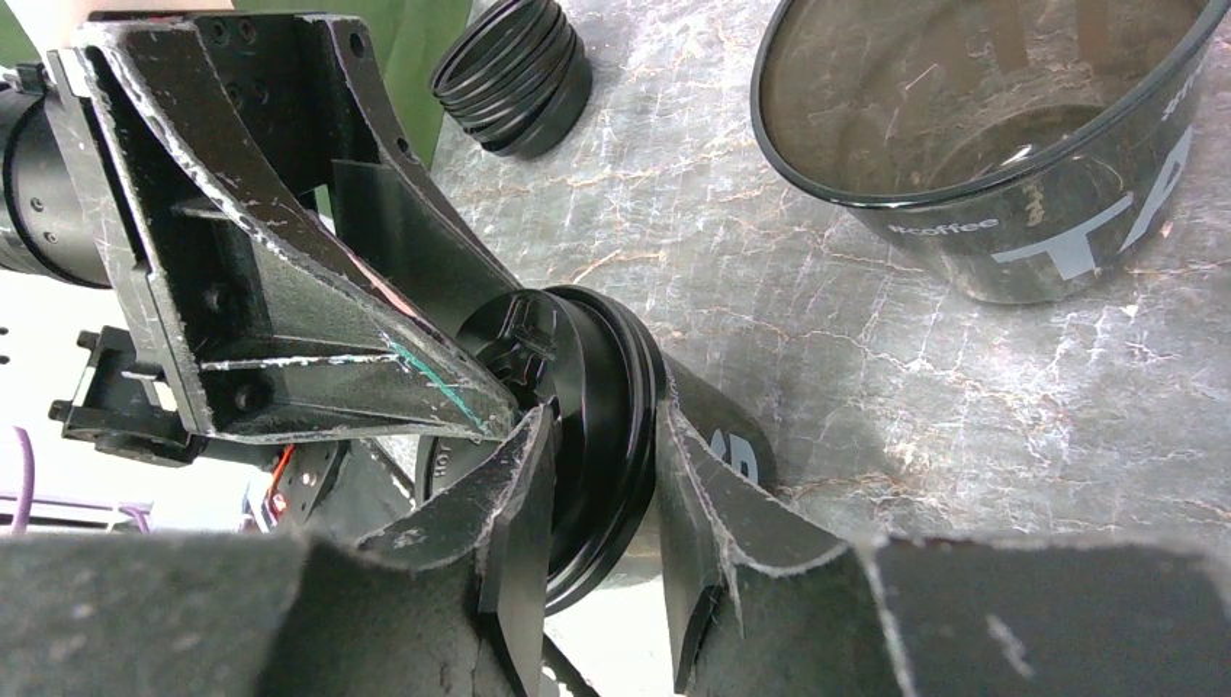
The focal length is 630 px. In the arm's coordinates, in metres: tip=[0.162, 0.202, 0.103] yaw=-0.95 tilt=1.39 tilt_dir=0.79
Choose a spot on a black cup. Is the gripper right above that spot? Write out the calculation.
Black cup: at (980, 119)
Going straight down, the gripper lands at: (605, 421)
Gap right in the image ≈ 0.084 m
Gap up in the image ≈ 0.102 m
Image right, in the arm's axes = (cos(yaw), sin(yaw)) = (cos(-0.95), sin(-0.95)) = (0.582, -0.813)
Image up, in the arm's axes = (-sin(yaw), cos(yaw)) = (0.813, 0.582)
Move = gap right × image right + gap up × image up = 0.084 × (0.582, -0.813) + 0.102 × (0.813, 0.582) = (0.132, -0.009) m
Target = tip + move = (0.162, 0.202) + (0.132, -0.009) = (0.294, 0.193) m
Length of the move = √(0.132² + (-0.009)²) = 0.132 m
Lined up (within 0.02 m)? 0.132 ≥ 0.02, so no
